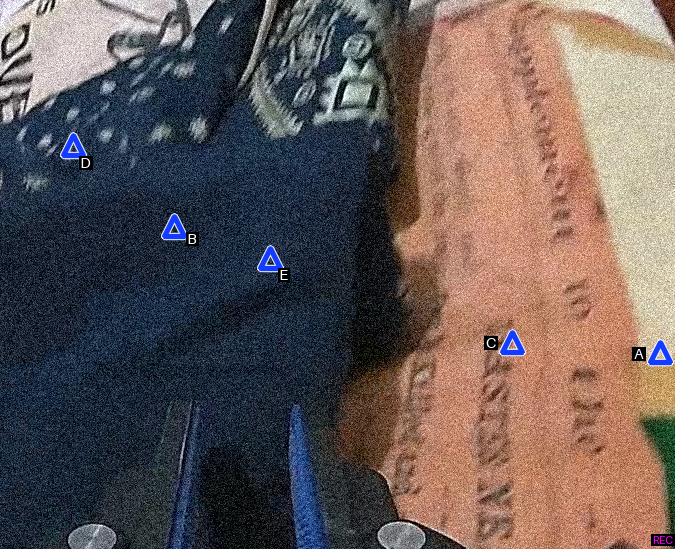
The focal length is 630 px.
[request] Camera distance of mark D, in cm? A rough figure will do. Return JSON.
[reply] {"result_cm": 32}
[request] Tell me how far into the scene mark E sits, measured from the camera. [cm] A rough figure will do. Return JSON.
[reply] {"result_cm": 17}
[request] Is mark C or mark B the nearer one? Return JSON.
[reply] {"result": "mark B"}
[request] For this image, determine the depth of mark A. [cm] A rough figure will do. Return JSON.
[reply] {"result_cm": 20}
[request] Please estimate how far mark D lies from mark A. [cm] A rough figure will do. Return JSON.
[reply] {"result_cm": 31}
